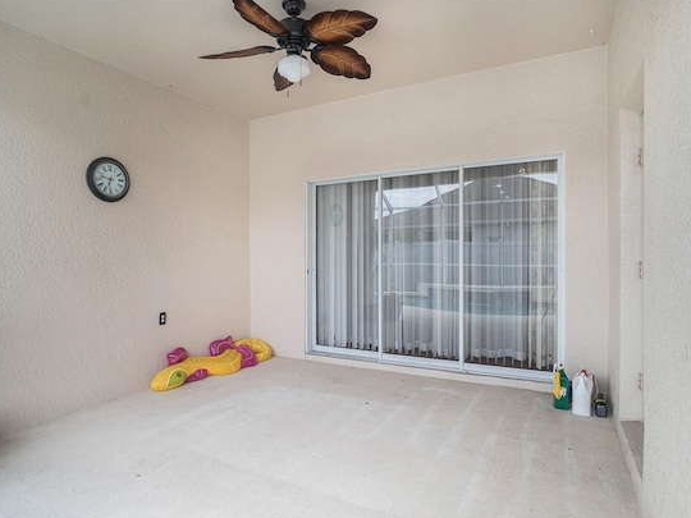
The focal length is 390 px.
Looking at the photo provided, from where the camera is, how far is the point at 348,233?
4.43m

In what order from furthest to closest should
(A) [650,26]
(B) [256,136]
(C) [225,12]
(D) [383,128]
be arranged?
(B) [256,136] > (D) [383,128] > (C) [225,12] > (A) [650,26]

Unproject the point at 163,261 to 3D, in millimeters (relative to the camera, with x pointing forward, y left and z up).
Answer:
(3853, 1782, -25)

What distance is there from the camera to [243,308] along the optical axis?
4.79 m

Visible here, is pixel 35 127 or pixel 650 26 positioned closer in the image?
pixel 650 26

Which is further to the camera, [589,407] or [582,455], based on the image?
[589,407]

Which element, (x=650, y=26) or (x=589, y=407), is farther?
(x=589, y=407)

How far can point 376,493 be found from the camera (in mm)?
1962

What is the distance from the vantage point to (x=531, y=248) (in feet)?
11.4

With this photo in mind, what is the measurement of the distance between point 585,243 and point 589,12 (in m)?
1.69

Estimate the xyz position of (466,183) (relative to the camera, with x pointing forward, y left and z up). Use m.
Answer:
(3.74, -1.17, 0.73)

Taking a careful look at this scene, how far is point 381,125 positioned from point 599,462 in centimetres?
334

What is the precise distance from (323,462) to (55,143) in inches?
120

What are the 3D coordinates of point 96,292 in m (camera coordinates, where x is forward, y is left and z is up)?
(3.30, 2.08, -0.28)

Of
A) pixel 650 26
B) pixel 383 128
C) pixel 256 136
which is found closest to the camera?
pixel 650 26

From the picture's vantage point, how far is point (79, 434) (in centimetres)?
271

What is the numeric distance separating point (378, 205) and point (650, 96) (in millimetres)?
2742

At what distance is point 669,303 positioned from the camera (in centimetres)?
137

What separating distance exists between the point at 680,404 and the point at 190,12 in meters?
3.34

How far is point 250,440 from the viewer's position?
8.36 feet

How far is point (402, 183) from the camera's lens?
4088 millimetres

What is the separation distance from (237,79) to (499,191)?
2665 mm

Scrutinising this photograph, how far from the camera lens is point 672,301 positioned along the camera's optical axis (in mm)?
1339
